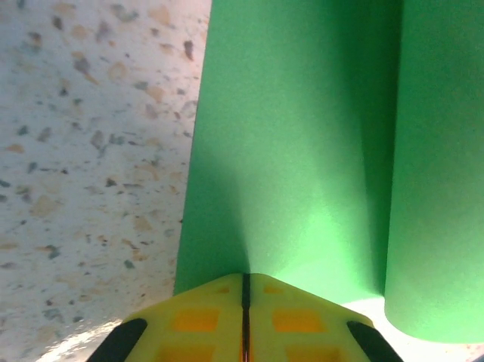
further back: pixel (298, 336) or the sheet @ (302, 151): sheet @ (302, 151)
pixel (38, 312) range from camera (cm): 6.9
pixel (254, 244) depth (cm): 8.7
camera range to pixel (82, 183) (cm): 6.2
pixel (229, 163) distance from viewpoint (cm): 7.4
